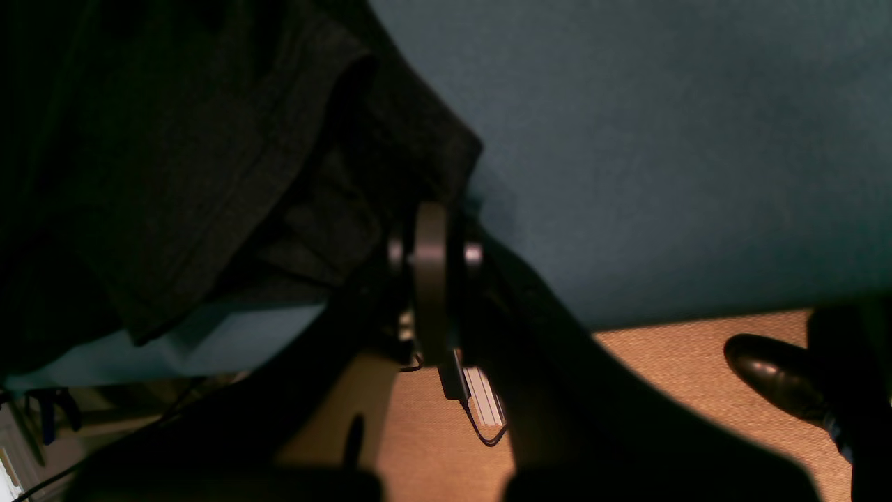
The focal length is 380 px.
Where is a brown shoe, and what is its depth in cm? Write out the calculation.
Position in the image: (769, 363)
Edges: (767, 399), (794, 346)
Apparent span = √((794 − 767)² + (399 − 346)²) = 59 px
Physical span ≈ 10.3 cm
Depth = focal length × physical span / apparent span = 380 × 10.3 / 59 = 66.3 cm
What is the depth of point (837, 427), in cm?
53.8
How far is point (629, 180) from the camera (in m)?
0.108
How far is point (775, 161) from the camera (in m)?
0.093
